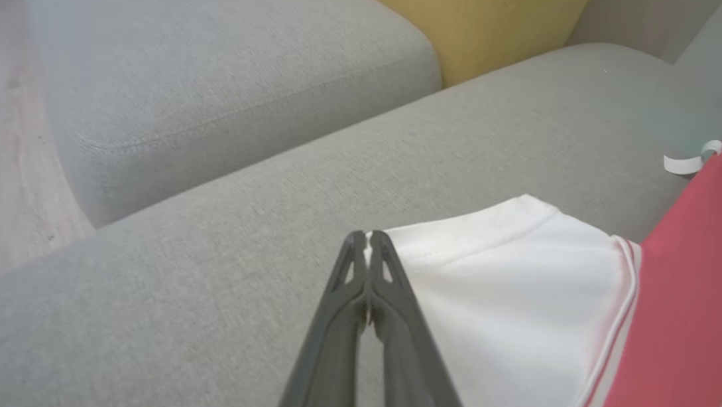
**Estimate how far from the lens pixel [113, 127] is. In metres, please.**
0.343 metres.

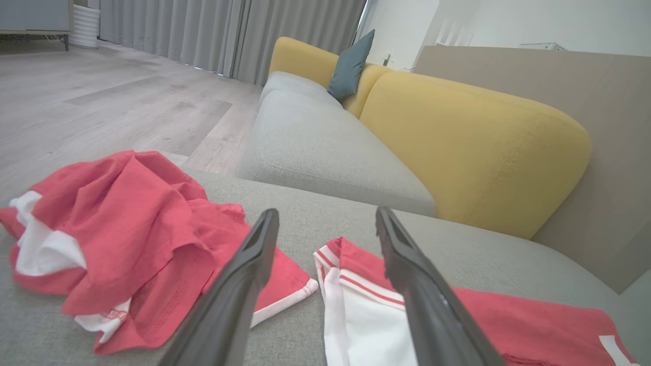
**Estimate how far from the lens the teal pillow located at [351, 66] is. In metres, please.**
1.755 metres.

